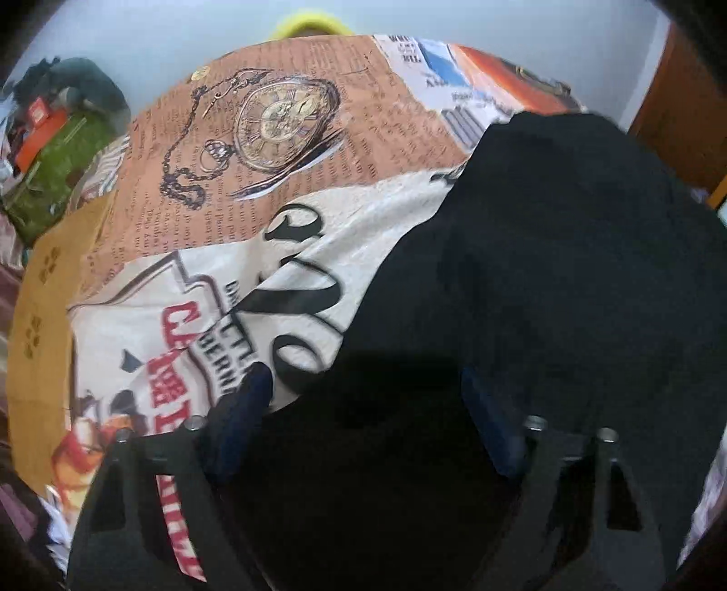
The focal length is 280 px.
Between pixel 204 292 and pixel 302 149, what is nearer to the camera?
pixel 204 292

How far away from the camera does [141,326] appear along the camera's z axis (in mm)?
181

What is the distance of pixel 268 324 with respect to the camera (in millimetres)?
152

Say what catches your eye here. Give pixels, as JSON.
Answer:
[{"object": "black garment", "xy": [523, 281]}]

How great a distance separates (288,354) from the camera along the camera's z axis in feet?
0.480

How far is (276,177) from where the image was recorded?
0.256m

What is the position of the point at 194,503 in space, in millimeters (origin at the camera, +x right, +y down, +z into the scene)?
(-38, 47, 40)

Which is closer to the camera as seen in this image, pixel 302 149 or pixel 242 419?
pixel 242 419

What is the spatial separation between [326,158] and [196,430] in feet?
0.780

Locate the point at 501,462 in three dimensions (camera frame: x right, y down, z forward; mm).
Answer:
(40, 49, 63)

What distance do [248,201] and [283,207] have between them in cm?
6.4

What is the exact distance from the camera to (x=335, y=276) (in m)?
0.154

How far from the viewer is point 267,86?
26.1 cm

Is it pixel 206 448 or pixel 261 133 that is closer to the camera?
pixel 206 448

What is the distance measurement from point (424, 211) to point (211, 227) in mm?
196

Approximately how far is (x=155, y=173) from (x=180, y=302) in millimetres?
180

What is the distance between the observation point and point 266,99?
0.260 metres

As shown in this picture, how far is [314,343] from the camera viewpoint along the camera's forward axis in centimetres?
14.6
